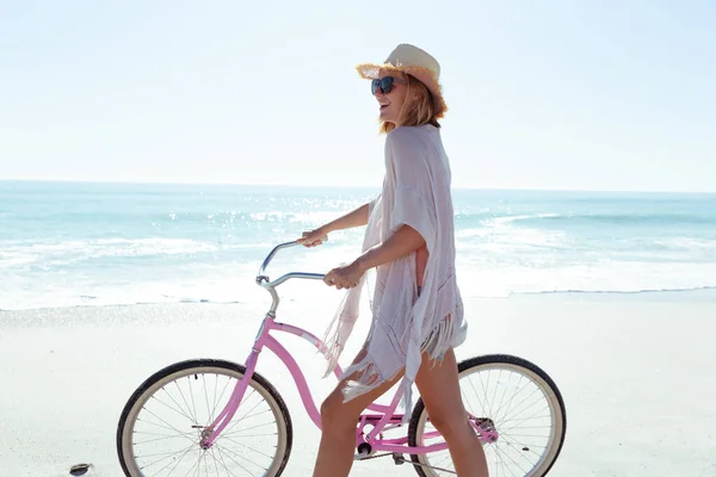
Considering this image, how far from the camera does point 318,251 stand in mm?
17891

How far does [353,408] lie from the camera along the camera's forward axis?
2412mm

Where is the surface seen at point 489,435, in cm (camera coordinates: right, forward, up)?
(58, 301, -87)

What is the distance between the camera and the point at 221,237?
76.3 feet

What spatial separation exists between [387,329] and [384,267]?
0.22 metres

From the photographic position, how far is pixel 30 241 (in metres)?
19.5

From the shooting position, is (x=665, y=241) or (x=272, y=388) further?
(x=665, y=241)

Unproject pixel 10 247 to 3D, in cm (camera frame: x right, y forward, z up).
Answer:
(-889, 1738, -23)

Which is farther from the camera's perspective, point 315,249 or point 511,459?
point 315,249

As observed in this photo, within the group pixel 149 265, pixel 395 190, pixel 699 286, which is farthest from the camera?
pixel 149 265

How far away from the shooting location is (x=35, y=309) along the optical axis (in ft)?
24.7

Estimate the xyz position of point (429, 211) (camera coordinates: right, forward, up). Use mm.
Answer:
(237, 2271, 90)

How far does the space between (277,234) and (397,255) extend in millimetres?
24400

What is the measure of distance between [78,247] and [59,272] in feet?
20.3

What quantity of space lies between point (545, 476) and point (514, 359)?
0.93m

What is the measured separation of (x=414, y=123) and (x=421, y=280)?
0.54 meters

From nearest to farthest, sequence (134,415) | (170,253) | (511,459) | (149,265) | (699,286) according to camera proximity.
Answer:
(134,415)
(511,459)
(699,286)
(149,265)
(170,253)

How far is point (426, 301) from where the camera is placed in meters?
2.31

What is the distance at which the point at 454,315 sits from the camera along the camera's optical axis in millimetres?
2438

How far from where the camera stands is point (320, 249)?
18.4 metres

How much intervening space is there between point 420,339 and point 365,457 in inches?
30.5

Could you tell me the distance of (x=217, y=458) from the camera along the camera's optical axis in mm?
3533

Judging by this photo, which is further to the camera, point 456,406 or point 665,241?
point 665,241
